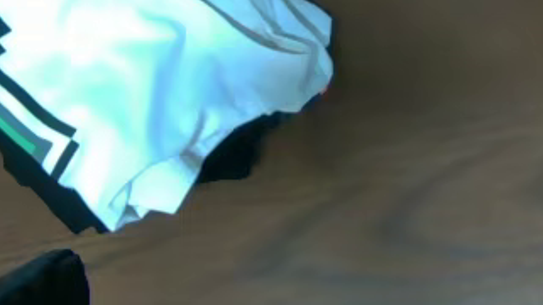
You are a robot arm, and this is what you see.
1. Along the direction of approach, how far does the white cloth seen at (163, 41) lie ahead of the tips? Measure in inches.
9 inches ahead.
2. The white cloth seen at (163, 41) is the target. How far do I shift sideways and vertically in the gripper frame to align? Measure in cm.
Shift 11 centimeters left and 5 centimeters down.
